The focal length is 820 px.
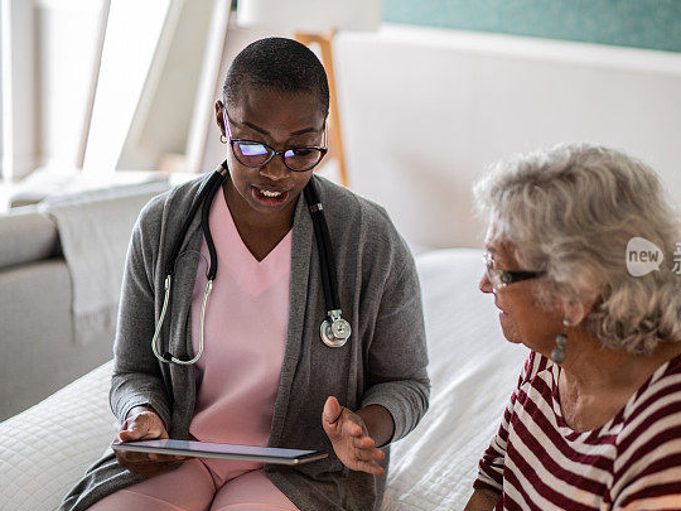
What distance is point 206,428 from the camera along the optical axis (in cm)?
137

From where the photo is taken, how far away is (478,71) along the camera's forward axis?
3496 millimetres

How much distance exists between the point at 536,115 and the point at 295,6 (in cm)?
110

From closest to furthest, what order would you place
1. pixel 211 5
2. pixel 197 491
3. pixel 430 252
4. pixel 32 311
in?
1. pixel 197 491
2. pixel 32 311
3. pixel 430 252
4. pixel 211 5

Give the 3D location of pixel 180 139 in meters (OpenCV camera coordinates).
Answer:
(-0.82, -0.60, 4.34)

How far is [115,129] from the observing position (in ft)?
14.2

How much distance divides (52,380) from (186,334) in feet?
3.39

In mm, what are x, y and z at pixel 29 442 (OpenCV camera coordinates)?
(-535, 322, 1465)

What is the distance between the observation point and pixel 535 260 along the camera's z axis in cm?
97

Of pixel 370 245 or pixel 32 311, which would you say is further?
pixel 32 311

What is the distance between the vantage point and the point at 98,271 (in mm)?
2269

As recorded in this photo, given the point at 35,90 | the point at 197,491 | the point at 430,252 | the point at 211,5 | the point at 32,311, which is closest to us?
the point at 197,491

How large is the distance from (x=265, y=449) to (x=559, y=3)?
267 centimetres

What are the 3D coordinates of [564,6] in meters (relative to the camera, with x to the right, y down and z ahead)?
(0.90, -1.01, 3.27)

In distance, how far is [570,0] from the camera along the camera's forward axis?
10.7 ft

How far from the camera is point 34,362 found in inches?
85.1

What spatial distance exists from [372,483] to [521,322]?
480 mm

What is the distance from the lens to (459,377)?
1.94 metres

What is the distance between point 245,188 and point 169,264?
0.60 ft

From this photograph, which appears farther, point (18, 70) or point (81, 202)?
point (18, 70)

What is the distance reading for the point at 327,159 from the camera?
3.65 metres

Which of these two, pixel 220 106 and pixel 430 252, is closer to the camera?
pixel 220 106

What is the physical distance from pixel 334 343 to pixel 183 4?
331cm
